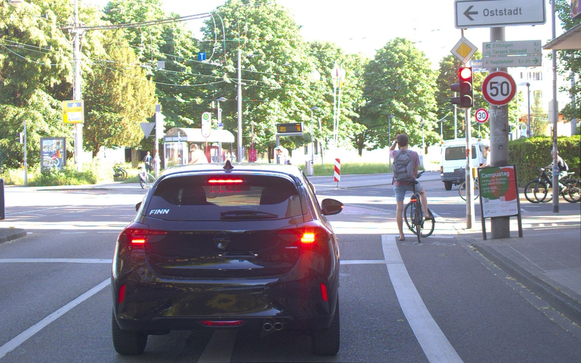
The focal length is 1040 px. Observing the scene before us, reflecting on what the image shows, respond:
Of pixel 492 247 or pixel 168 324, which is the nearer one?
pixel 168 324

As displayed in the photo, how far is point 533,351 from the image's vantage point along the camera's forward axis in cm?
818

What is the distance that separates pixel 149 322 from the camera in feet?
23.8

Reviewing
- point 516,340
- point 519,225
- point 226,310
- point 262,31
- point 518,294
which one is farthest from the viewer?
point 262,31

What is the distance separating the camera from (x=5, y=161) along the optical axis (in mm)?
61249

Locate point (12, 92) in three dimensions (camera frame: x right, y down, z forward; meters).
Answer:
(-16.29, -5.02, 61.10)

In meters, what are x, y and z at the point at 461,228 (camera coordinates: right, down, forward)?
(3.61, 1.06, 21.62)

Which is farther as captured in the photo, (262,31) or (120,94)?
(262,31)

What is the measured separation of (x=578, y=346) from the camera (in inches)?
326

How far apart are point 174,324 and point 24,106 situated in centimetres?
5476

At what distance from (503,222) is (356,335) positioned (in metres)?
14.7

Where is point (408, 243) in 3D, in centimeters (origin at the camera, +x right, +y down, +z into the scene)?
(204, 111, 1771)

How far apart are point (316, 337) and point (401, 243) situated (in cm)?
1017

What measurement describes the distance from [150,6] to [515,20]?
198ft

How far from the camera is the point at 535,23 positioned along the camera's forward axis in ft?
57.9

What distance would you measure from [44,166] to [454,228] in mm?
44035

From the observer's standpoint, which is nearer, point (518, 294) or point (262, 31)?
point (518, 294)

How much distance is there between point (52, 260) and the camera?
47.9ft

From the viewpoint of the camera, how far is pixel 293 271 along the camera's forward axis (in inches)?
287

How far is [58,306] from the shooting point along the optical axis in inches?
409

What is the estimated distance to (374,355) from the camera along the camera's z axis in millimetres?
7940

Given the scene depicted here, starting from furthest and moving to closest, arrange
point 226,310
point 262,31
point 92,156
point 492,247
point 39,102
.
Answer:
point 262,31, point 39,102, point 92,156, point 492,247, point 226,310

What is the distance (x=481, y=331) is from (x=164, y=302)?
9.99ft
